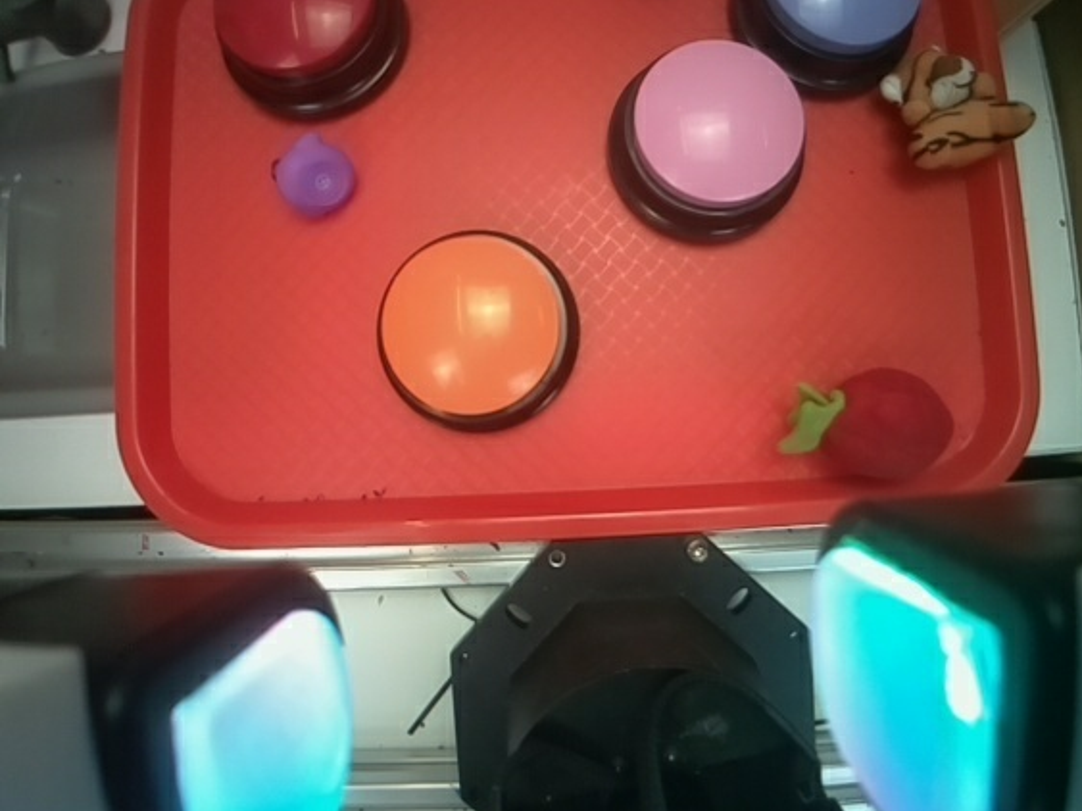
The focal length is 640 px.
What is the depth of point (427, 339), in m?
0.249
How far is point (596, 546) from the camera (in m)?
0.264
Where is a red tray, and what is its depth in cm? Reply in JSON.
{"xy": [266, 429], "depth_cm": 27.7}
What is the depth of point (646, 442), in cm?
28.1
